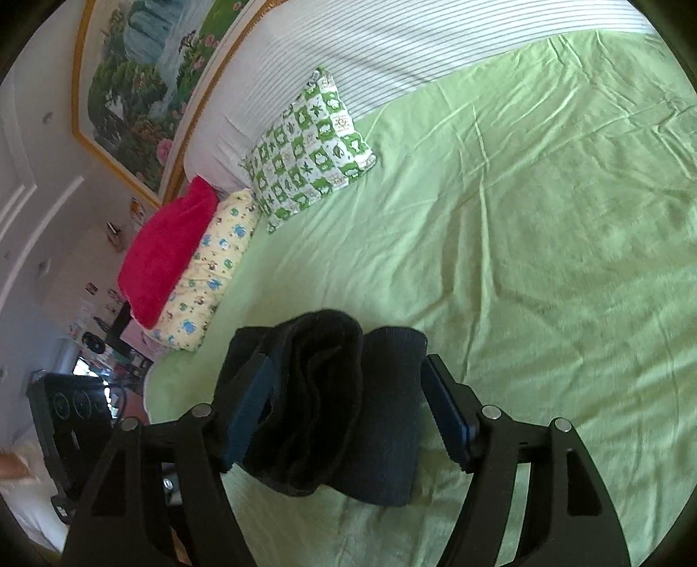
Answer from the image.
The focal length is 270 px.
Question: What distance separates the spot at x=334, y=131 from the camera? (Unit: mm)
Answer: 411 mm

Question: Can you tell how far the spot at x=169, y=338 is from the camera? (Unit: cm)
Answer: 55.1 cm

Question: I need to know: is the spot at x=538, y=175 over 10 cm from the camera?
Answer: yes

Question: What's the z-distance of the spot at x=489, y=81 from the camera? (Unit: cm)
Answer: 26.3 cm

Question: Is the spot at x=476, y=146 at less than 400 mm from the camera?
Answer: yes

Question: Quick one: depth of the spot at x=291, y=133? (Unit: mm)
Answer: 459 mm

